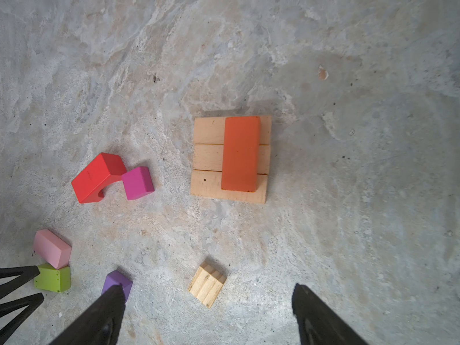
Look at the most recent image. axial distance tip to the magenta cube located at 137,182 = 0.140 m
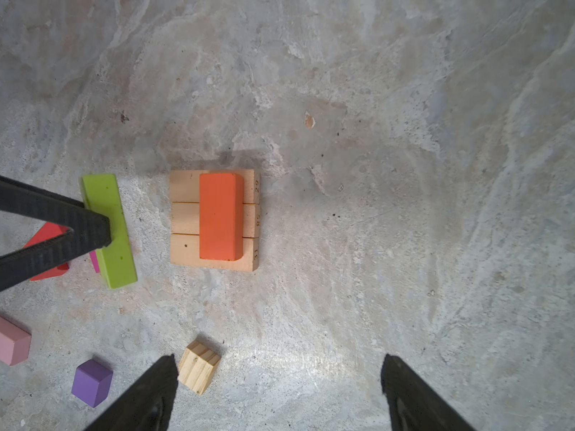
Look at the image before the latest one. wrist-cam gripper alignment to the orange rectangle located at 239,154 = right 0.030 m, then up 0.034 m
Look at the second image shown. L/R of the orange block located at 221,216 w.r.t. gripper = left
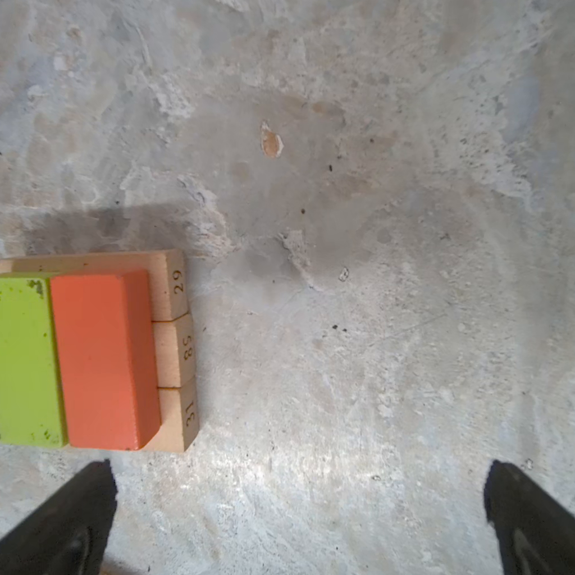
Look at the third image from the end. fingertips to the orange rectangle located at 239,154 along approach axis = 0.099 m
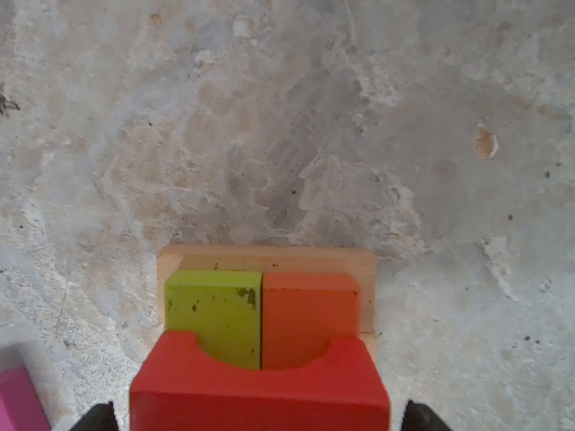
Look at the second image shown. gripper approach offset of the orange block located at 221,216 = 0.103 m
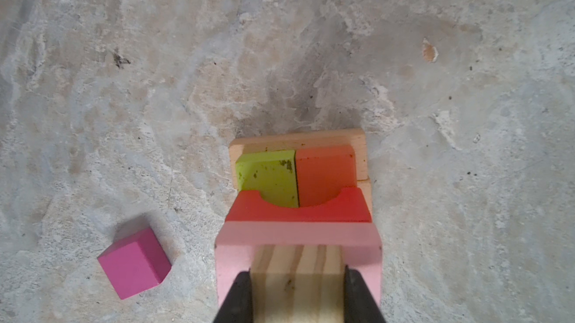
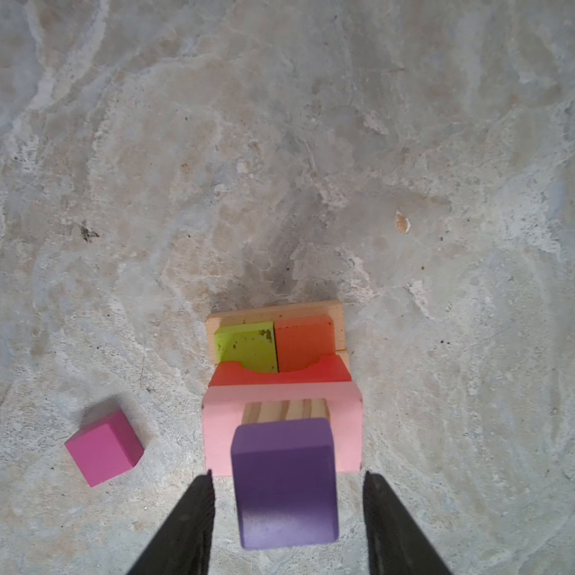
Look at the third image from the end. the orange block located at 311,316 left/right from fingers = right 0.017 m
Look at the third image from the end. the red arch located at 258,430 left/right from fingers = right 0.001 m
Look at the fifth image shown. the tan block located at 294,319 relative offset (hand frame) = left 0.001 m, then down 0.005 m, then back 0.006 m
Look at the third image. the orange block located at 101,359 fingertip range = 0.082 m
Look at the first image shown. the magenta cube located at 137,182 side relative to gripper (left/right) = left
